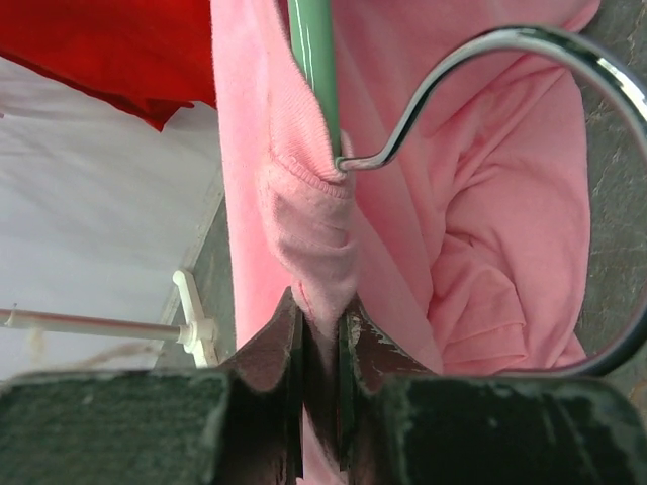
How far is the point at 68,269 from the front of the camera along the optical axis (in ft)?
2.246

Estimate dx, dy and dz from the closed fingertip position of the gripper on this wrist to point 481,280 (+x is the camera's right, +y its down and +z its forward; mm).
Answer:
(102, 6, 109)

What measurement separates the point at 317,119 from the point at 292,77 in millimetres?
14

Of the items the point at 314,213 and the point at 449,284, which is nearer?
the point at 314,213

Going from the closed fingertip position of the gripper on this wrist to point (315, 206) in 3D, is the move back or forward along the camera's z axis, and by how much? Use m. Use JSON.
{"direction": "back", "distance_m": 0.049}

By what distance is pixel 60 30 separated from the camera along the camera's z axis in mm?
423

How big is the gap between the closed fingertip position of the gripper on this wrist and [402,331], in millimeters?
43

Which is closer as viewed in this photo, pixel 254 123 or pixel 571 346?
pixel 254 123

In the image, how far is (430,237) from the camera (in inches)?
10.65

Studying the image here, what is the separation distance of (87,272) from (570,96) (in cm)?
75.7

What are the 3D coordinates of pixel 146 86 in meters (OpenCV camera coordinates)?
(-0.240, -0.203, 0.511)

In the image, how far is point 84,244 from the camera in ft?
2.221

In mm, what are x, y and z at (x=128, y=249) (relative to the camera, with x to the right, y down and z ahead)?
(-367, 13, 717)

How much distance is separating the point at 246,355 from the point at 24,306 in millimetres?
795

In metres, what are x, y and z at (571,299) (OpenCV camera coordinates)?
(0.140, 0.033, 0.225)

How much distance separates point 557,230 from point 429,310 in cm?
9.6

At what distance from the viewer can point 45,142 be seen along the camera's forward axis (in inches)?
22.98

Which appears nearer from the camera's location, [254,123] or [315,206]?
[315,206]

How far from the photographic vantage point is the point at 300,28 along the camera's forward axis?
9.8 cm

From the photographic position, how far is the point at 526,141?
0.888 ft

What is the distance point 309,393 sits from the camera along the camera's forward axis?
10.9 centimetres

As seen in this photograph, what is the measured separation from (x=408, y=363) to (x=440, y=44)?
230 mm

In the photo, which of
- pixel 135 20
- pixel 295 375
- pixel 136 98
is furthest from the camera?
pixel 136 98

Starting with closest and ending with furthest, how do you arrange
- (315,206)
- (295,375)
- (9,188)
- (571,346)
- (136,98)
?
(295,375), (315,206), (571,346), (136,98), (9,188)

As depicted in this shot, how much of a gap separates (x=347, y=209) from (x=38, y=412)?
8.1cm

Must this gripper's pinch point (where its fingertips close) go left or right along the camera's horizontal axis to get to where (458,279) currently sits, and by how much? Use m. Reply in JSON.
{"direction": "right", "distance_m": 0.090}

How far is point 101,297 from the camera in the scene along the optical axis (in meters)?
0.737
